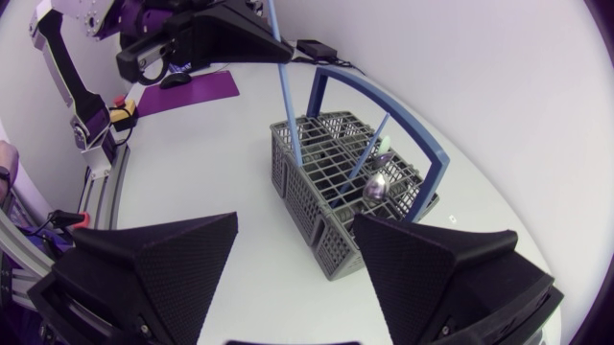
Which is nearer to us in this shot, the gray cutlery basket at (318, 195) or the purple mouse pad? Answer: gray cutlery basket
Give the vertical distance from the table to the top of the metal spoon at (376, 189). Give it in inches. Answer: 6
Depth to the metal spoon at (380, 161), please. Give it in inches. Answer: 10
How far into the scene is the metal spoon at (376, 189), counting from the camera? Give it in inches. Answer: 8
